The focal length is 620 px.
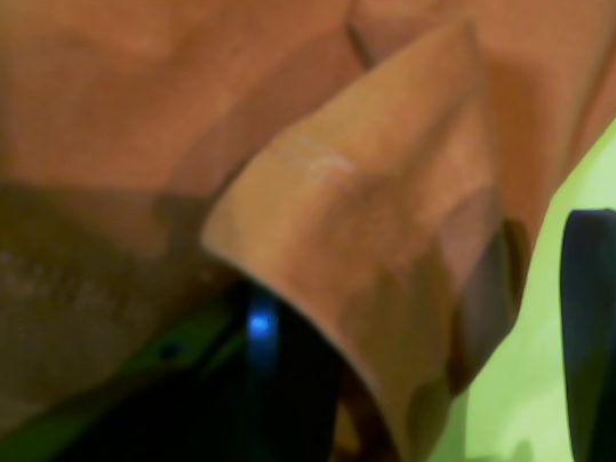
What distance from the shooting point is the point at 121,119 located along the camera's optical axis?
0.437 feet

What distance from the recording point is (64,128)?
0.427 feet

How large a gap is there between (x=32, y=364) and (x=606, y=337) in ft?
0.308

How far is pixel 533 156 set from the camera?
5.90 inches

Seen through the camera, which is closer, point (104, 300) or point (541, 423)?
point (104, 300)

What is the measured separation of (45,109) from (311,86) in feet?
0.163

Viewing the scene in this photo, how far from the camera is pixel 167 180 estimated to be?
0.133 m

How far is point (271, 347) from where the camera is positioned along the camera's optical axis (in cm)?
9.2

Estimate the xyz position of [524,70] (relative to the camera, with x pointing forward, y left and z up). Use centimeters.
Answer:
(14.7, -5.2, 3.9)

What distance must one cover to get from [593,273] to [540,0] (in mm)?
83

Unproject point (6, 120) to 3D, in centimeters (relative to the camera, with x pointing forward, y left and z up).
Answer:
(12.7, 5.0, 1.8)

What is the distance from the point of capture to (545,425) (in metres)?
0.173

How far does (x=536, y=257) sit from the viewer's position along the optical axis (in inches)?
6.39

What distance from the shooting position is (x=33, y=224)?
0.402ft

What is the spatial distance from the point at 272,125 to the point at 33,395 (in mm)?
68

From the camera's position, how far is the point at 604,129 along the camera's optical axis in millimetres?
157

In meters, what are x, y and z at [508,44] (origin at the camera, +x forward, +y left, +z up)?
(0.147, -0.048, 0.045)

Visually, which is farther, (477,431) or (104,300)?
(477,431)

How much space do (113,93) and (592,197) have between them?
0.118m
